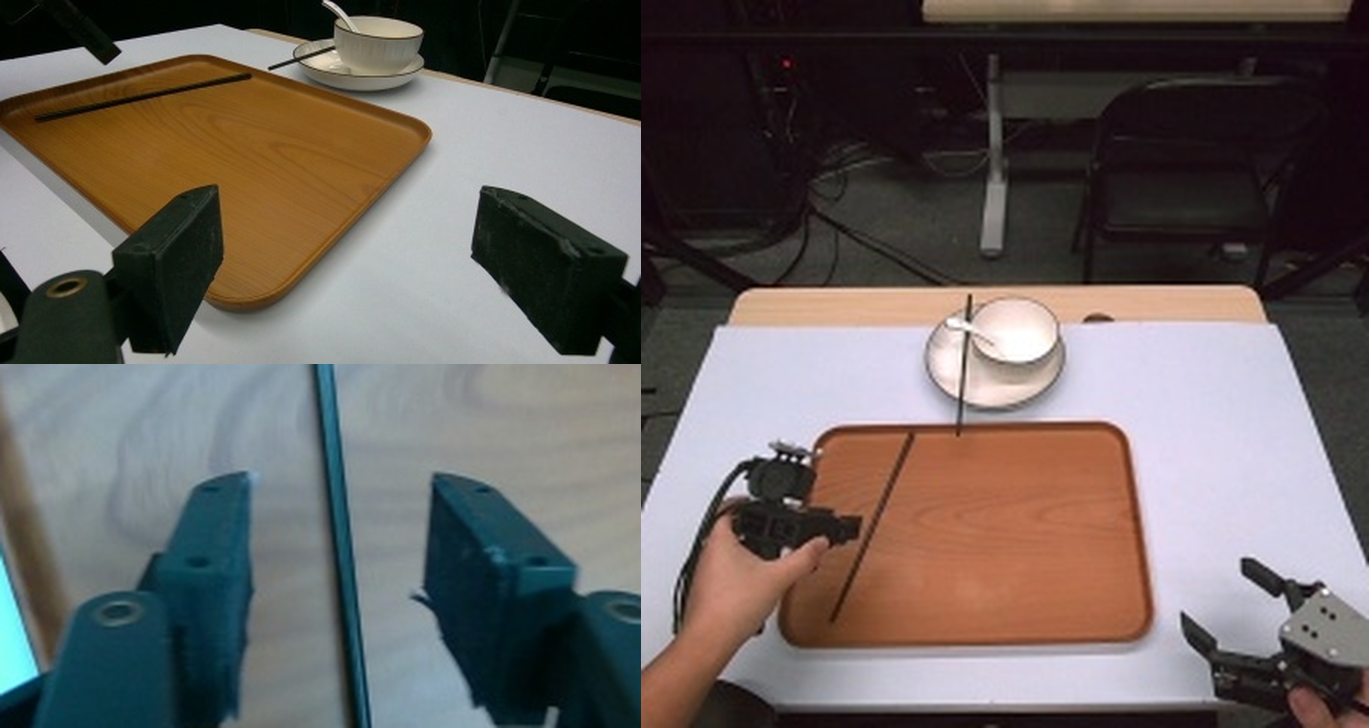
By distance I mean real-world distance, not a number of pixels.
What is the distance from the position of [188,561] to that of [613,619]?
5.6 centimetres

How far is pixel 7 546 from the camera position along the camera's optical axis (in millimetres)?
135

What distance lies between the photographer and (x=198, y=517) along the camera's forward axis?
0.091 metres

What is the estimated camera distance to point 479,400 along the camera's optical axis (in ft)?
0.561

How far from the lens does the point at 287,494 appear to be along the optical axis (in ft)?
0.506

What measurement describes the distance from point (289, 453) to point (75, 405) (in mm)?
56

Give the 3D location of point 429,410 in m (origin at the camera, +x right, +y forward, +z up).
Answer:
(0.031, 0.167, 0.039)

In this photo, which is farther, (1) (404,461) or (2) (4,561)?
(1) (404,461)

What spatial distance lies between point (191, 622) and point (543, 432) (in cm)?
13.5

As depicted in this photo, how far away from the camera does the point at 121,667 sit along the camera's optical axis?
0.065 m

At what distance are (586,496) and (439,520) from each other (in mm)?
96

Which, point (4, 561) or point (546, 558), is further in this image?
point (4, 561)

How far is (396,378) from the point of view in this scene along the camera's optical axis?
6.52 inches

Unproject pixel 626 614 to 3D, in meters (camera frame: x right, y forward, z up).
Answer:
(0.039, 0.075, -0.009)

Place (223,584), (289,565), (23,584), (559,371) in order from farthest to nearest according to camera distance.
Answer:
(559,371)
(289,565)
(23,584)
(223,584)

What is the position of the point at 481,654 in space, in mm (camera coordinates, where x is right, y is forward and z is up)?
(24, 87, -16)

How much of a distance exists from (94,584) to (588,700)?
11.2cm

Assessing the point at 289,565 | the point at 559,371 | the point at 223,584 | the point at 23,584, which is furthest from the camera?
the point at 559,371

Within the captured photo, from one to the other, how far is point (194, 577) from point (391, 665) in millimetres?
90

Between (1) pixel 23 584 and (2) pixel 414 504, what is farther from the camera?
(2) pixel 414 504

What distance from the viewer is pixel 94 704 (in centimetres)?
6.0

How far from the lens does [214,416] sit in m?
0.152

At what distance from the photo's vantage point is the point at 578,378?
180 mm
